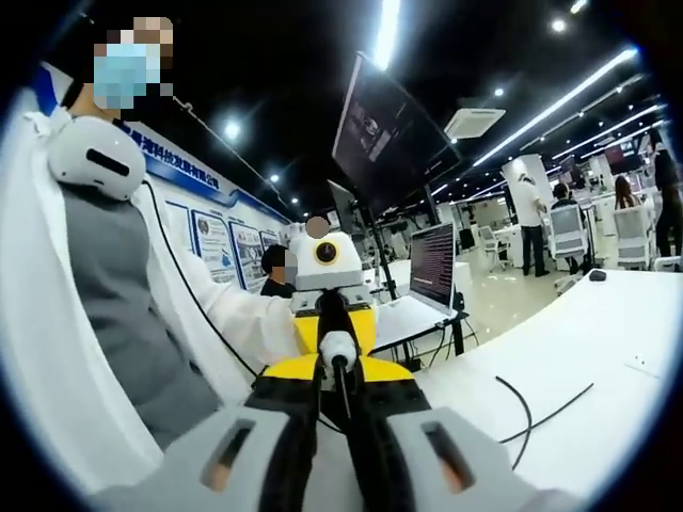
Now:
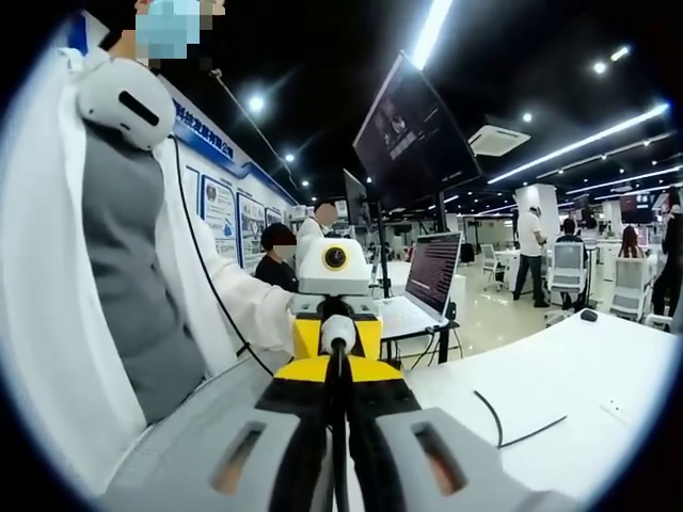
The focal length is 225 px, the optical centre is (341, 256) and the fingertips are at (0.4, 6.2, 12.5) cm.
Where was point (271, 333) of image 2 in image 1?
[279, 344]
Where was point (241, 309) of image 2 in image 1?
[247, 329]
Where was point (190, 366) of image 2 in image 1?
[203, 402]
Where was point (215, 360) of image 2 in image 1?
[227, 392]
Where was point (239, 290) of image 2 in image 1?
[242, 309]
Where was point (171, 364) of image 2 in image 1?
[183, 403]
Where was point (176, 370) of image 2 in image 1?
[189, 408]
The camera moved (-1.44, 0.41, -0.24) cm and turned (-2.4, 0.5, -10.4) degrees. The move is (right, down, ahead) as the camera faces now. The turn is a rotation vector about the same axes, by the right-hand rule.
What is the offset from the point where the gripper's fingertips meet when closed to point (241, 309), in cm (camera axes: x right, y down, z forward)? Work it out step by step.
Same point in image 1: (247, 329)
Lens distortion: small
Corrected for the turn = (247, 329) rotated by (2.4, -0.5, 10.4) degrees = (235, 301)
Parallax in y = 301 - 309 = -8 px, too small to triangulate
Depth ≈ 32.3 cm
Right of the camera ≈ -15.8 cm
Down from the camera ≈ 8.4 cm
From the fingertips = (right, down, depth) - fingertips = (-15.8, 8.4, 32.3) - (0.4, 6.2, 12.5) = (-16.2, 2.2, 19.8) cm
Would the fingertips close on that exact spot? no
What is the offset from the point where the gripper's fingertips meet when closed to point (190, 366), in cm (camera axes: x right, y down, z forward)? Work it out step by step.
Same point in image 1: (203, 402)
Lens distortion: too large to triangulate
Depth ≈ 19.7 cm
Right of the camera ≈ -17.9 cm
Down from the camera ≈ 13.0 cm
From the fingertips = (right, down, depth) - fingertips = (-17.9, 13.0, 19.7) - (0.4, 6.2, 12.5) = (-18.3, 6.8, 7.2) cm
Would the fingertips close on that exact spot? no
